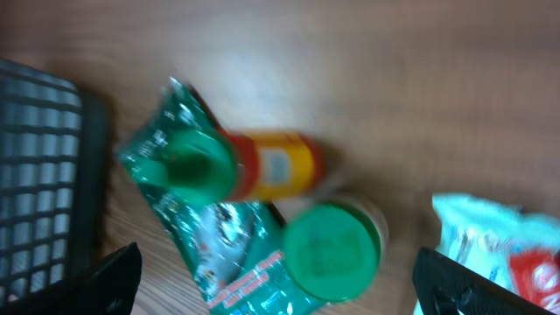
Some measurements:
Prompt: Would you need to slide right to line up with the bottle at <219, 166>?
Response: no

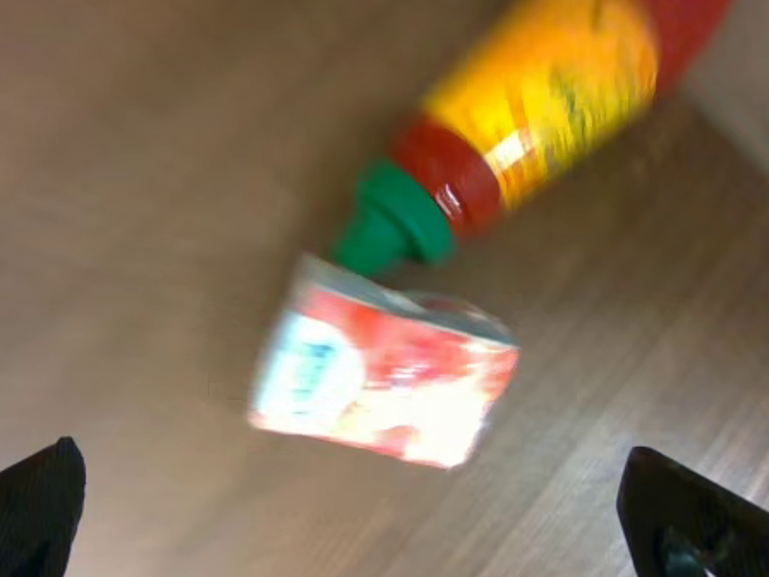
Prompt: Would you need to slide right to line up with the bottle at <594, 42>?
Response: yes

